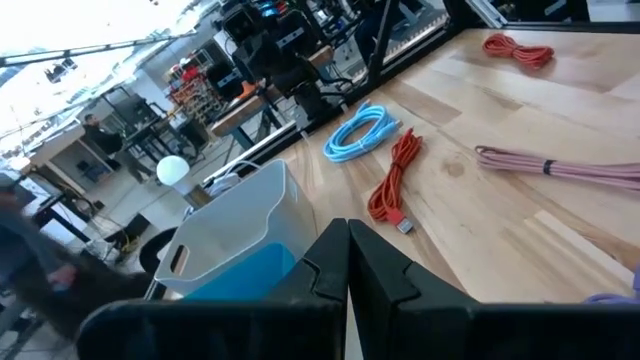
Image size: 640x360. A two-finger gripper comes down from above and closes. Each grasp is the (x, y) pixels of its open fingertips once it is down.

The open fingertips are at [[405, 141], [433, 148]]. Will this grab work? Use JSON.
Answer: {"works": false, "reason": "slips"}

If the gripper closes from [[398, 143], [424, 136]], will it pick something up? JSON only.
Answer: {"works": false, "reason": "off_balance"}

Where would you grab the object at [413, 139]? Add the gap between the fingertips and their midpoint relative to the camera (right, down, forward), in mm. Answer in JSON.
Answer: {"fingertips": [[377, 181], [418, 182]], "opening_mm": 63, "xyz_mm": [91, -1, 398]}

